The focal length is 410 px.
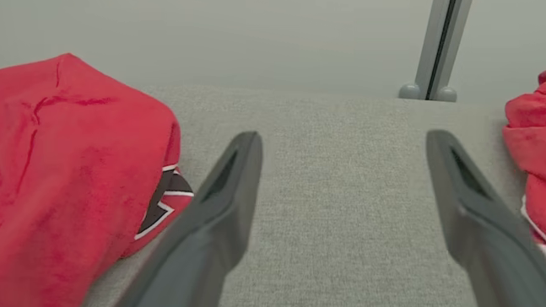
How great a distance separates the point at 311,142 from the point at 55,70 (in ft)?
0.61

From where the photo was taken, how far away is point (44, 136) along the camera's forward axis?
0.25 metres

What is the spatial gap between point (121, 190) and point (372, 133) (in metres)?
0.21

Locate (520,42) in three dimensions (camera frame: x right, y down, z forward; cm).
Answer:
(45.2, -20.2, 68.2)

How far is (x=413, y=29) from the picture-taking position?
69.1 cm

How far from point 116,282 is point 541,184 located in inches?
10.13

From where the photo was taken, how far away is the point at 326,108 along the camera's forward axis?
40.9 cm

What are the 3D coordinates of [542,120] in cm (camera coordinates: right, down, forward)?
(22.4, -2.6, 31.3)

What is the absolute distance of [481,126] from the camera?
0.38 meters

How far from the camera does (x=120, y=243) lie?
230 millimetres

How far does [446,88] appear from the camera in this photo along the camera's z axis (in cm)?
75.3

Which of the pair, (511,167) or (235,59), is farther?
(235,59)

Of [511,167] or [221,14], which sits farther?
[221,14]

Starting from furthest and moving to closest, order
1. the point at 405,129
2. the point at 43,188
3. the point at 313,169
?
the point at 405,129
the point at 313,169
the point at 43,188

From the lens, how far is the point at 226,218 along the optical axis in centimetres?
8.4

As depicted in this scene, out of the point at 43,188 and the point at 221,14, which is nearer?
the point at 43,188

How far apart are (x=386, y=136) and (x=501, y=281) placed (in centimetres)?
30.3

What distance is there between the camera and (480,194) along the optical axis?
0.267 ft

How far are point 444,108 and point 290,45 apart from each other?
0.38 m

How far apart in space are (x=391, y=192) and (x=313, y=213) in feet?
0.20

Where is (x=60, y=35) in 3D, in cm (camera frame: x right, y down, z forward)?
(-35.6, -20.3, 76.2)

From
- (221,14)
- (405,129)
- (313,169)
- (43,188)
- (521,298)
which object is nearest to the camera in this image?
(521,298)

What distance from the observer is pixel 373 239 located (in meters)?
0.26
